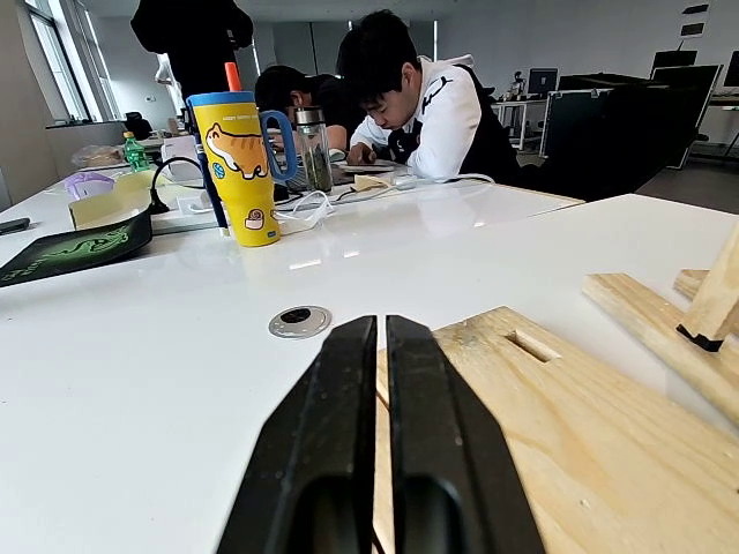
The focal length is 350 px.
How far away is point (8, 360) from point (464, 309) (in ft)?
1.412

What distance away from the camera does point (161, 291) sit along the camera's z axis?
43.0cm

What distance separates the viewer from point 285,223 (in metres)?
0.611

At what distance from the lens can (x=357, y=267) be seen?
1.467 ft

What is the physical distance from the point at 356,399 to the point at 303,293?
0.339 m

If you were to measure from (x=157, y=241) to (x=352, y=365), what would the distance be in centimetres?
67.2

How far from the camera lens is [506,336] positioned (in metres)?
0.252

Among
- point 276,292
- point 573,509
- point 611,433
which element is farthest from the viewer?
point 276,292

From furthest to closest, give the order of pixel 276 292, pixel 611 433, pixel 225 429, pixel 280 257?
1. pixel 280 257
2. pixel 276 292
3. pixel 225 429
4. pixel 611 433

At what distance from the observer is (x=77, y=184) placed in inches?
36.67

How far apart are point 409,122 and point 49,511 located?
1.089 m

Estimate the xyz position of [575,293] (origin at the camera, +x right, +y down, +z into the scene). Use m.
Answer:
(0.197, -0.009, 0.347)

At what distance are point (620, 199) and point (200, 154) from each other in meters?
0.696

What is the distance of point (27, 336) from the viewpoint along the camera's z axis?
1.173 feet

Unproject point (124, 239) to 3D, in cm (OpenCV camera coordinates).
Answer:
(-43.7, -10.9, 60.5)

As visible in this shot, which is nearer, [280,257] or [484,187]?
[280,257]

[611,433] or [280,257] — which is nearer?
[611,433]

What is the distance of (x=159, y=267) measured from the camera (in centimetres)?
50.1

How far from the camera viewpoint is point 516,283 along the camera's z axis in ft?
1.234

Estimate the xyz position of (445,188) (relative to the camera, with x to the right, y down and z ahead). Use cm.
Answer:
(15.4, -25.7, 78.8)

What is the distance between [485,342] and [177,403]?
0.742 feet

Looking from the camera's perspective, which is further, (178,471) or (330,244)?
(330,244)

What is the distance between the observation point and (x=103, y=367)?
301 millimetres
